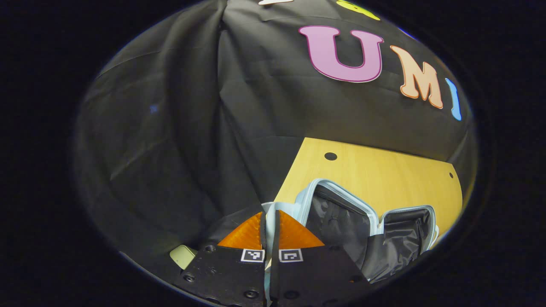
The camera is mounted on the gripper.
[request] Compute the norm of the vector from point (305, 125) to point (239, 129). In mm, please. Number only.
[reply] 336
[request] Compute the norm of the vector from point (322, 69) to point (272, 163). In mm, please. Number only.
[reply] 629
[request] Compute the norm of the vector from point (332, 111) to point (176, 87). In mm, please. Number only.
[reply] 640
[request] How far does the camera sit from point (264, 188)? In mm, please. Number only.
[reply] 977
